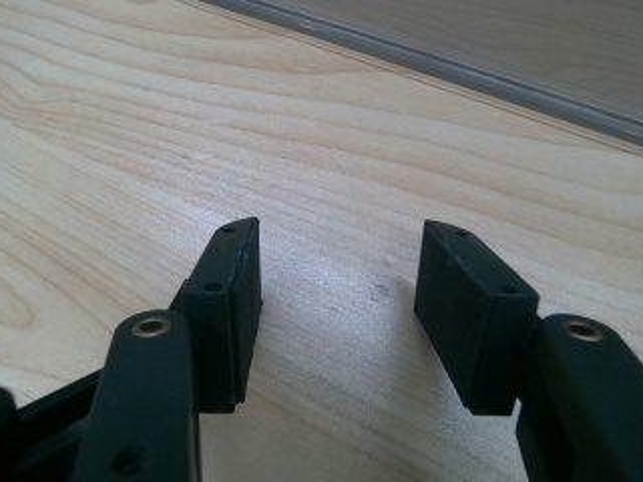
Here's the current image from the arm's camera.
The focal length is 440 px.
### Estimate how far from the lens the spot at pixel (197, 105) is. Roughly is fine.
Around 0.15 m

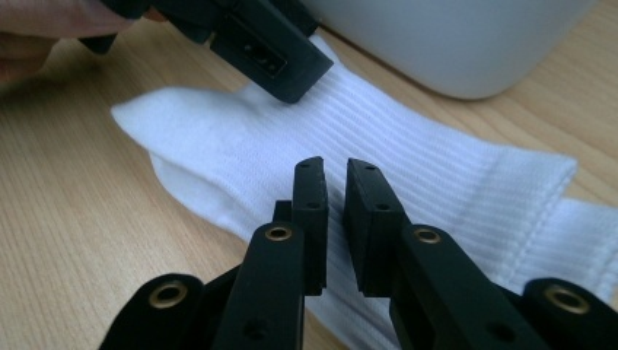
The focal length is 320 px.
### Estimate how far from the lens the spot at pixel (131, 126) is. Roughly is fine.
Around 0.12 m

